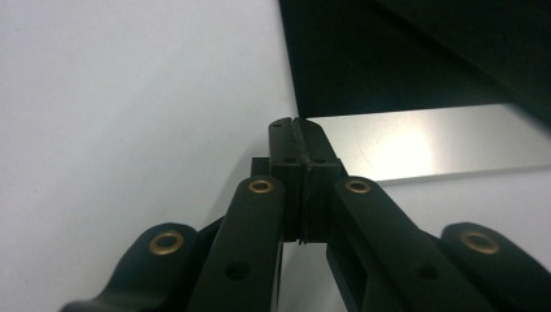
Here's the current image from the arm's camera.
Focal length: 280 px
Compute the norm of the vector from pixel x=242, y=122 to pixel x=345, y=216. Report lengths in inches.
Approximately 2.6 inches.
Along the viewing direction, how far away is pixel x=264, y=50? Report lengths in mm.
Approximately 134 millimetres.
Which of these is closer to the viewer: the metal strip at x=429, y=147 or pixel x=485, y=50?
The metal strip at x=429, y=147.
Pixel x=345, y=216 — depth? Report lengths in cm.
Approximately 6.7 centimetres.
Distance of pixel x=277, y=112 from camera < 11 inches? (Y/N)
Y.
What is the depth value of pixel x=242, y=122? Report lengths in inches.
Approximately 4.6 inches.
